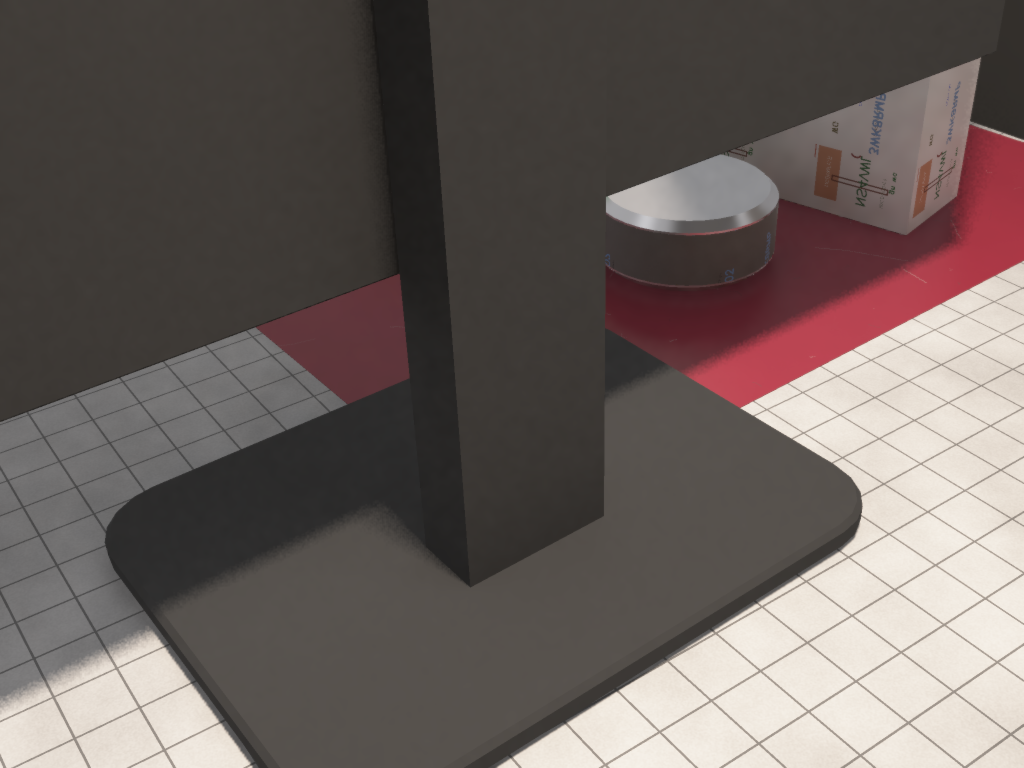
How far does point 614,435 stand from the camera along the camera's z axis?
1.496 feet

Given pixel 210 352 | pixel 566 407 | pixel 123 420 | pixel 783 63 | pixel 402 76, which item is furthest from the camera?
pixel 210 352

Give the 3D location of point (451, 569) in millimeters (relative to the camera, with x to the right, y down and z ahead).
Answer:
(-19, 59, 398)

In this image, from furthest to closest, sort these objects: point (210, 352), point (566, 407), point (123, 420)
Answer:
point (210, 352) > point (123, 420) > point (566, 407)

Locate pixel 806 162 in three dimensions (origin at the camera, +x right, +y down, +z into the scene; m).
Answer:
(0.146, -0.110, 0.619)

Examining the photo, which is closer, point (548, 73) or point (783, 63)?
point (548, 73)

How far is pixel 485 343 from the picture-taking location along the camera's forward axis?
1.146 feet

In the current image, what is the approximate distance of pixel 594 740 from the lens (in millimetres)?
352

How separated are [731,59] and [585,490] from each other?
14.6 centimetres

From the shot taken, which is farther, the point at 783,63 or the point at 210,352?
the point at 210,352

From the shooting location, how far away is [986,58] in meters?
1.008

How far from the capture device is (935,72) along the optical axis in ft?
1.546

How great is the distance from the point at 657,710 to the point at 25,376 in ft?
0.640

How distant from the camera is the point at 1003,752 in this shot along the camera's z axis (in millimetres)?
343

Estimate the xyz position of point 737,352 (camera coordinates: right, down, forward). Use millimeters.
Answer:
(94, -13, 519)

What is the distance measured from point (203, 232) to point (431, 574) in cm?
14.0

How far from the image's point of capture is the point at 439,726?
345 mm

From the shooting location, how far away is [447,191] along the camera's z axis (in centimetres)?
31.8

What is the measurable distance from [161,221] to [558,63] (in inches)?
4.25

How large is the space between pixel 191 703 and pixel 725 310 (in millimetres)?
289

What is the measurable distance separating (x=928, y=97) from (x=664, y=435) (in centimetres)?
22.6

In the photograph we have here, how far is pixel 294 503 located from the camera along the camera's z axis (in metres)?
0.430
